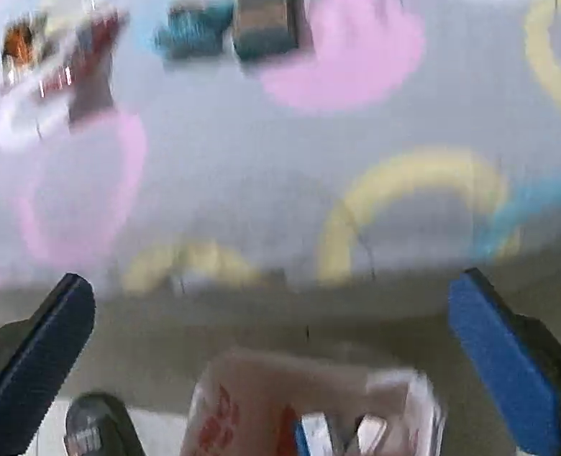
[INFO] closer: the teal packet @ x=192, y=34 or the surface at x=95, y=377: teal packet @ x=192, y=34
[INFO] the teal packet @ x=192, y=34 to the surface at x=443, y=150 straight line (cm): 16.8
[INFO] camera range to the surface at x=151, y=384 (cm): 66.6
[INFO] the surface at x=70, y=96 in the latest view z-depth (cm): 28.8
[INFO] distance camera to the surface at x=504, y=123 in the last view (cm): 19.7
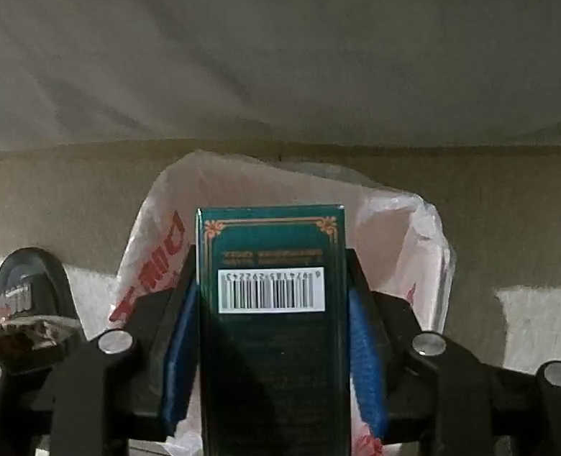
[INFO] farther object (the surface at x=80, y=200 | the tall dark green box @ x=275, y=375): surface at x=80, y=200
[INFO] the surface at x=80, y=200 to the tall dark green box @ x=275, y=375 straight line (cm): 58.2
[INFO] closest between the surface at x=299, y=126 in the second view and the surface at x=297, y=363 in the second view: surface at x=297, y=363 in the second view
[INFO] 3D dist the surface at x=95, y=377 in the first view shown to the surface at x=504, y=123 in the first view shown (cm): 72.8
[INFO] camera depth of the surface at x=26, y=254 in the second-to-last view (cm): 25.7
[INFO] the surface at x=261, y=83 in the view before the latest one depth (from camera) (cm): 24.5
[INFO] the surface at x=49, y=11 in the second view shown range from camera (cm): 19.9
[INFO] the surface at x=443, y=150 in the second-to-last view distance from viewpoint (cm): 20.2
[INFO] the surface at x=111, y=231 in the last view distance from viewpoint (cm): 58.2
